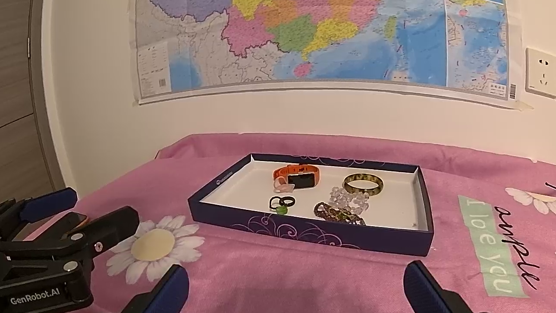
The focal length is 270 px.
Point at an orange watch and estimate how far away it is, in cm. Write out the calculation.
Position in the image: (299, 175)
Edges: (273, 176), (319, 176)
Size in the image = 319 - 273 = 46 px
Actual size: about 7.4 cm
Distance from the camera = focal length * actual size / size in the image = 270 * 7.4 / 46 = 43.4 cm
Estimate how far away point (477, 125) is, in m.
0.409
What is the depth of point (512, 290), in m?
0.181
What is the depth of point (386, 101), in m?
0.458
